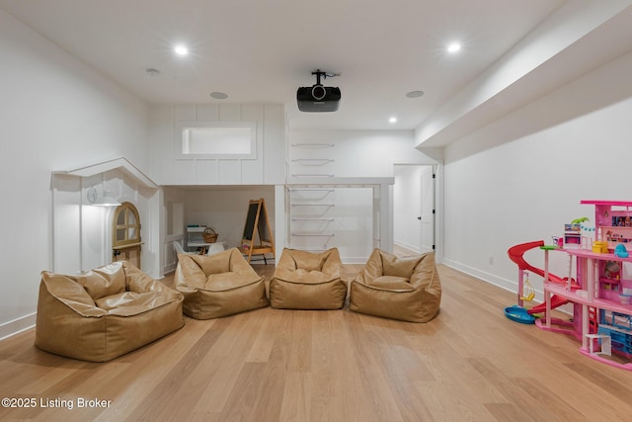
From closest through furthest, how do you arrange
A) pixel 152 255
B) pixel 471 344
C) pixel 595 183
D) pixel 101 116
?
pixel 471 344 < pixel 595 183 < pixel 101 116 < pixel 152 255

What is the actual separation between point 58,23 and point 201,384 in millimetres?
3618

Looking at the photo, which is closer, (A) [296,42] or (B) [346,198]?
(A) [296,42]

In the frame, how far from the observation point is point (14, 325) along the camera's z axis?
2.87 metres

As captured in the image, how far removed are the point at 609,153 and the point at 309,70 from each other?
3.40m

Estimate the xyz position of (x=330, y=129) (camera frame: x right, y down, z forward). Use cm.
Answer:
(32, -180, 673)

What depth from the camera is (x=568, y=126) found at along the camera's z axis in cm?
344

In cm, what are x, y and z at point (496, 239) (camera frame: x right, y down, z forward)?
(282, 45, 474)

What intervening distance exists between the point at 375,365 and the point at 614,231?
2278 mm

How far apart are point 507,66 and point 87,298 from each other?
4.89m

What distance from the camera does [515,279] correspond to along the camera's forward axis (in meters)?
4.30

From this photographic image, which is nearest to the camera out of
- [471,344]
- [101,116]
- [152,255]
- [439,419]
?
[439,419]

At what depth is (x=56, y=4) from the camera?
2713 mm

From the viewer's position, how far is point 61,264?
3412 millimetres

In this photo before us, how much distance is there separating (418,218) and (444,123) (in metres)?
3.38

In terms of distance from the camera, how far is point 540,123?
12.6 feet

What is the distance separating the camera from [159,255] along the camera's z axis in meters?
5.22

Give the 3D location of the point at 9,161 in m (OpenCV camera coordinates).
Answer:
(-2.87, -0.46, 2.83)

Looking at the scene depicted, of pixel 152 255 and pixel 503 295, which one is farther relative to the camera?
pixel 152 255

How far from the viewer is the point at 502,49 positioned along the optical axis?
344 centimetres

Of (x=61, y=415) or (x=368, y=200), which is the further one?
(x=368, y=200)

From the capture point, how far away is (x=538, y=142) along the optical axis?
3.88 m

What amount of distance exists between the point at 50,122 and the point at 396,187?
30.1ft
